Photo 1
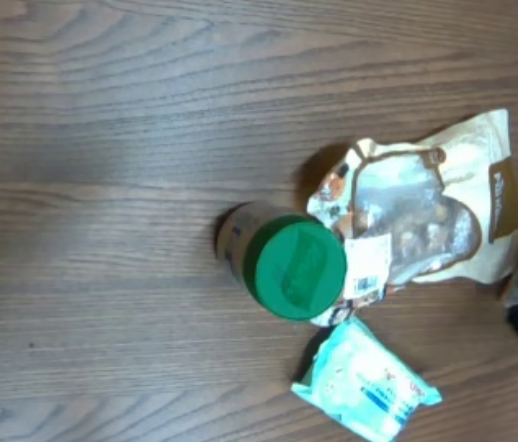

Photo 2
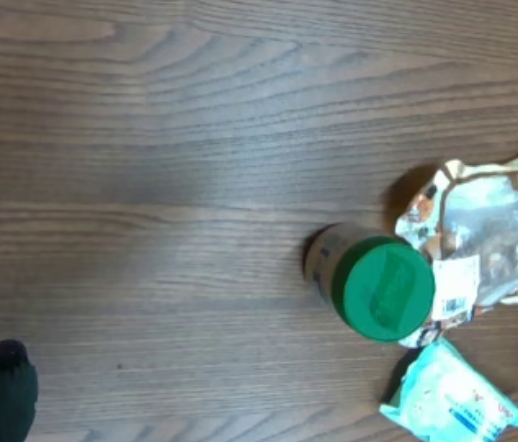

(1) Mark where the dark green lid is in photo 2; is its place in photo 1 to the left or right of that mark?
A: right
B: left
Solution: B
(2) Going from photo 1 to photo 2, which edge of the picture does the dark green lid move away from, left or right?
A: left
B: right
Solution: A
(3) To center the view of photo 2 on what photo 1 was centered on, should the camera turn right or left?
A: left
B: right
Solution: B
